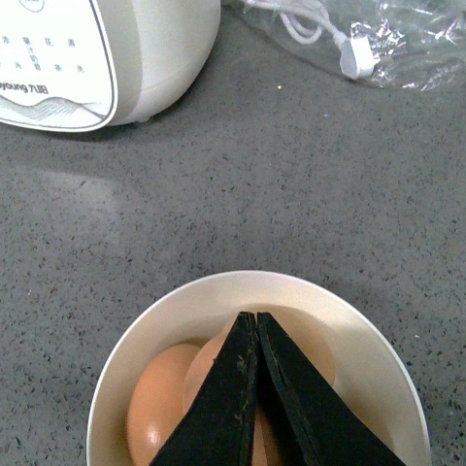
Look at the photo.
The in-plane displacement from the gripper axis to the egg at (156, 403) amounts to 30 millimetres to the left and 59 millimetres down.
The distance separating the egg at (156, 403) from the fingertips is 69 millimetres.
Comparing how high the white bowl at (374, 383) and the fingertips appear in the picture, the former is lower.
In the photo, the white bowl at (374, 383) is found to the right of the gripper.
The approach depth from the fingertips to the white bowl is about 28 millimetres.
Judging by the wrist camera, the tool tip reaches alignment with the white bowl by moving down.
